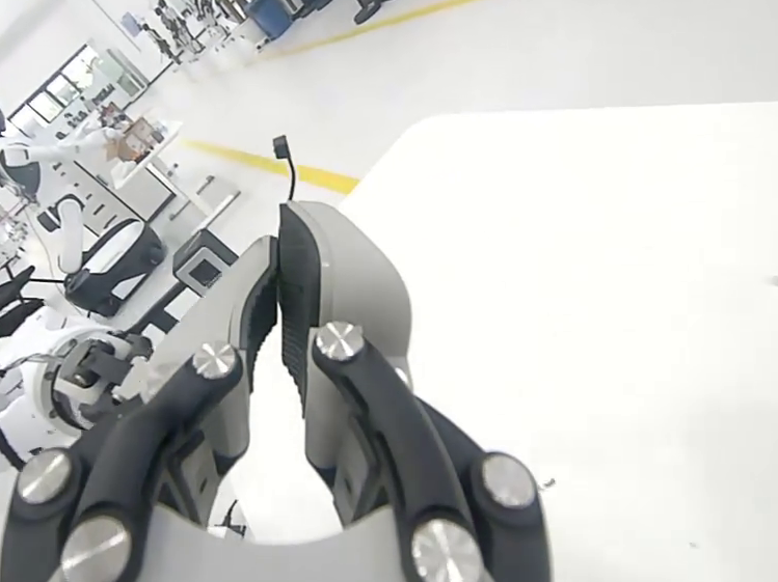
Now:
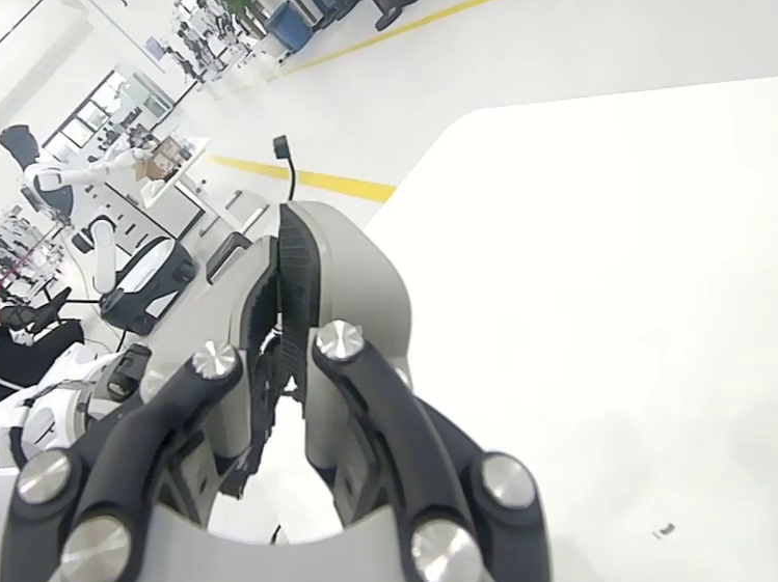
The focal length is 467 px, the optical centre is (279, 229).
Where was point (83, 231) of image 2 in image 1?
[49, 210]
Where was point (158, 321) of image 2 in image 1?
[124, 303]
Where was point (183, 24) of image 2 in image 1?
[161, 1]
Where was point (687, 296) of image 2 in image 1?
[596, 292]
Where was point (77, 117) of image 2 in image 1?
[46, 91]
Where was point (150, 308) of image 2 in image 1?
[116, 290]
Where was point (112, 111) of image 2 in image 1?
[83, 87]
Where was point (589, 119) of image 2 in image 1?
[535, 131]
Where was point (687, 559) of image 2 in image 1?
[573, 509]
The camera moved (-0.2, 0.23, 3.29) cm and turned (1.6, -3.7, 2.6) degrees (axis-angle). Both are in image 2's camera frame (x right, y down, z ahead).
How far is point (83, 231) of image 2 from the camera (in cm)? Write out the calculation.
In image 1: (49, 210)
Lens distortion: small
Without the rotation = (49, 210) rotated by (-1.6, 3.7, -2.6) degrees = (85, 233)
Parallax in x = 85 − 83 = 2 px, too small to triangulate
Depth ≈ 290.0 cm
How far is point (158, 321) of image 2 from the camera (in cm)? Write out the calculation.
In image 1: (124, 303)
Lens distortion: small
Without the rotation = (124, 303) rotated by (-1.6, 3.7, -2.6) degrees = (160, 321)
Parallax in x = 160 − 158 = 2 px, too small to triangulate
Depth ≈ 290.8 cm
